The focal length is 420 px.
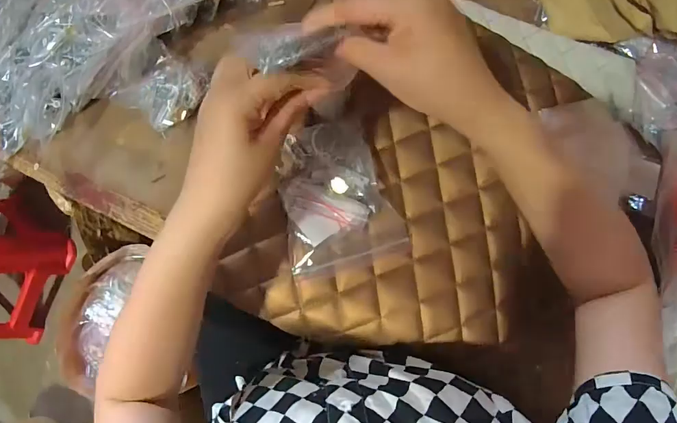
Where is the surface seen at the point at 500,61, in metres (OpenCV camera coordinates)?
(0.181, -0.175, 0.433)

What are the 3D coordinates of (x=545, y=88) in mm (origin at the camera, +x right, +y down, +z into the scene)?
(237, -151, 436)

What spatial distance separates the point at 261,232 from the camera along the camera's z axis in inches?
16.95

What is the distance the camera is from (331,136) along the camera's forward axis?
42.0cm

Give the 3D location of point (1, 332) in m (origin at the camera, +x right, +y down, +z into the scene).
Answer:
(-1.084, 0.336, 0.989)

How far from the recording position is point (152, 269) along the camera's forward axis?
0.278m

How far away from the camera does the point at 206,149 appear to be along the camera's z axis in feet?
0.882

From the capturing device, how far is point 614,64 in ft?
1.388

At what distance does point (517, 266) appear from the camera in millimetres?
414

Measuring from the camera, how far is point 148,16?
0.408m

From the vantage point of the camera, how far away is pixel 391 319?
40.8 cm

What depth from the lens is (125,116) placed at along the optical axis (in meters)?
0.474
